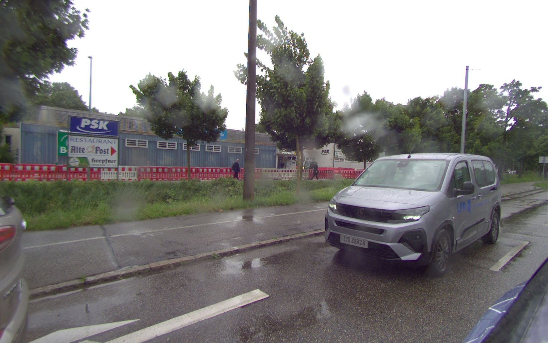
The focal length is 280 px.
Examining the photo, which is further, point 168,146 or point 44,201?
point 168,146

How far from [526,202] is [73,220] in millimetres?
19237

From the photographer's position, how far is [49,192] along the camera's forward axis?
11434 mm

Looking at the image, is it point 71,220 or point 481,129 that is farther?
point 481,129

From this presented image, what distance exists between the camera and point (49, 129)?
24620 mm

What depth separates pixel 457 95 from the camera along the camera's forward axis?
5001 cm

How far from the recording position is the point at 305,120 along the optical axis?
457 inches

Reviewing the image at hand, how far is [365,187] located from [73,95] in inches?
2381

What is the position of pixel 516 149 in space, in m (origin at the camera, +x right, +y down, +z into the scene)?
(31.18, -2.31, 35.94)

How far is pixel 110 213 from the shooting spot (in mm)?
7063

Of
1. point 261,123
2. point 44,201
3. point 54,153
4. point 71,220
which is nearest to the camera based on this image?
point 71,220

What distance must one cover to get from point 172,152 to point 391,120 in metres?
24.0

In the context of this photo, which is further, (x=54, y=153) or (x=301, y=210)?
(x=54, y=153)

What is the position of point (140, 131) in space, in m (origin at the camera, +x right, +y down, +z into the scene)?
(-14.04, -3.75, 30.59)

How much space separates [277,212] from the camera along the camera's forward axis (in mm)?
8613

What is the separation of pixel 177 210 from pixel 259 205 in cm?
296

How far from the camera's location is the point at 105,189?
42.2 feet

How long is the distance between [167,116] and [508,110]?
4201 centimetres

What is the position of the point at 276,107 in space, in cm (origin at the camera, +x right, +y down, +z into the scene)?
(28, -240, 1168)

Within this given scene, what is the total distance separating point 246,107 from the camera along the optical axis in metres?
10.1

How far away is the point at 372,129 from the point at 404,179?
42.6ft

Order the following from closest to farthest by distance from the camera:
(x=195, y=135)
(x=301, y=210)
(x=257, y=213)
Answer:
(x=257, y=213) → (x=301, y=210) → (x=195, y=135)

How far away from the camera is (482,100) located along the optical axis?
35.2 m
